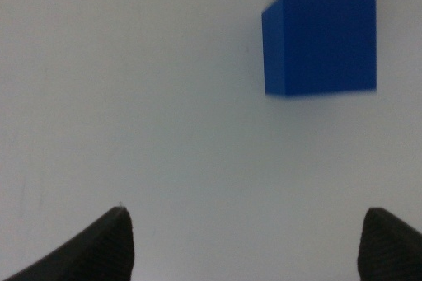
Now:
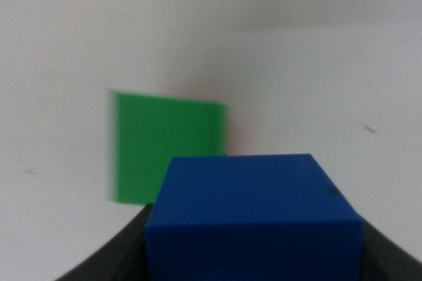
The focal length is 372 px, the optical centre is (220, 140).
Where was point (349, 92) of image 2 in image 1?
out of view
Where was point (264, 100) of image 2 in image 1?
out of view
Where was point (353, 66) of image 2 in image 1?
out of view
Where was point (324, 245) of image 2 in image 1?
moved
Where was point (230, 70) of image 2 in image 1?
out of view
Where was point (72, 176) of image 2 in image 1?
out of view
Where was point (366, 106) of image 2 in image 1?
out of view
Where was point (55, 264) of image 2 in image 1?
out of view
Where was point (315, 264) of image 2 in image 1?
moved
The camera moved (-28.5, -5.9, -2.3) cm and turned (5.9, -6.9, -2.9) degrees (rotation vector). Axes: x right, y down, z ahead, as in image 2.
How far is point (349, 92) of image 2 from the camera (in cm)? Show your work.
Same point in image 1: out of view, so can't triangulate
Estimated depth: about 26.1 cm
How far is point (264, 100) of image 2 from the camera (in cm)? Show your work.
Same point in image 1: out of view, so can't triangulate
Estimated depth: about 26.2 cm
